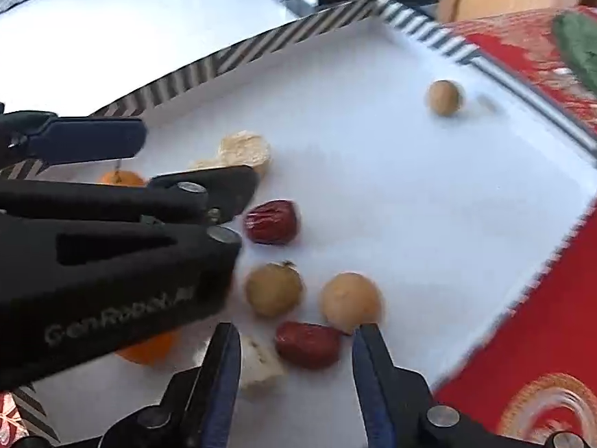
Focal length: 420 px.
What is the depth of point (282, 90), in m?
0.274
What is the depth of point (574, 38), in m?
0.331
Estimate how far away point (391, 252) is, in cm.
20.7
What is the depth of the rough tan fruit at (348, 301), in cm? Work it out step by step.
Physical span: about 2.6 cm
Edges: (321, 312), (378, 290)
Span in pixels = sqrt((378 - 321)^2 + (312 - 290)^2) = 61 px
Depth = focal length * physical span / span in pixels = 420 * 2.6 / 61 = 17.9 cm
